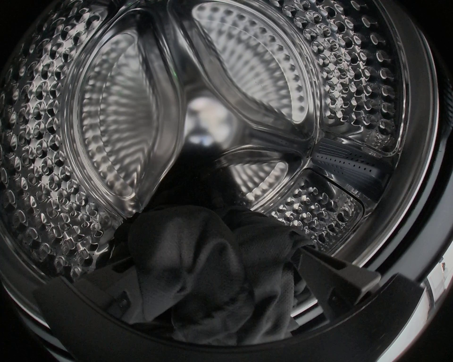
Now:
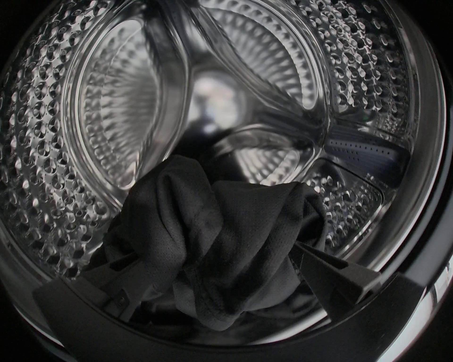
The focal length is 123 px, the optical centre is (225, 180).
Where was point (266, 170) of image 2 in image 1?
[257, 178]
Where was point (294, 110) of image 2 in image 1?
[283, 125]
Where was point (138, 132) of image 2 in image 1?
[138, 149]
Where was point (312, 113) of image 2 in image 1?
[301, 126]
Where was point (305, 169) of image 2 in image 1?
[293, 178]
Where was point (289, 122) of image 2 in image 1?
[278, 138]
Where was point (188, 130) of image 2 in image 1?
[184, 149]
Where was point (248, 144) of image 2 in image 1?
[240, 160]
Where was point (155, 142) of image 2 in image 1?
[154, 159]
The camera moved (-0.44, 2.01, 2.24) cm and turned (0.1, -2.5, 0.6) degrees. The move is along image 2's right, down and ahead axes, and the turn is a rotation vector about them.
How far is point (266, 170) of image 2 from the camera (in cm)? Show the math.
Same point in image 1: (257, 178)
Lens distortion: small
Without the rotation = (257, 178) rotated by (-0.1, 2.5, -0.6) degrees = (263, 178)
Parallax in y = 178 − 170 = 8 px, too small to triangulate
Depth by eye ≈ 24.3 cm
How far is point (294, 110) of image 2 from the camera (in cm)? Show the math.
Same point in image 1: (283, 125)
Lens distortion: too large to triangulate
Depth by eye ≈ 18.2 cm
